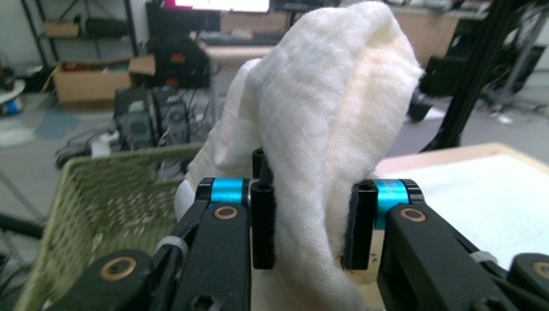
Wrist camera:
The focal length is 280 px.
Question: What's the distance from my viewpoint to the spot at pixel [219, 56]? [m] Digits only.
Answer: 1.337

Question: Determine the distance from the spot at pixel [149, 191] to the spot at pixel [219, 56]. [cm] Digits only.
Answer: 110.2

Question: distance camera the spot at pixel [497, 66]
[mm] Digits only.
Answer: 3096

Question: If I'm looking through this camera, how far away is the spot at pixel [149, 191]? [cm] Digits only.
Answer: 37.0

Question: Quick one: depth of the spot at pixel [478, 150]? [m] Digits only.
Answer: 0.680

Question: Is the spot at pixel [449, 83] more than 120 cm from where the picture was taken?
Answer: Yes.

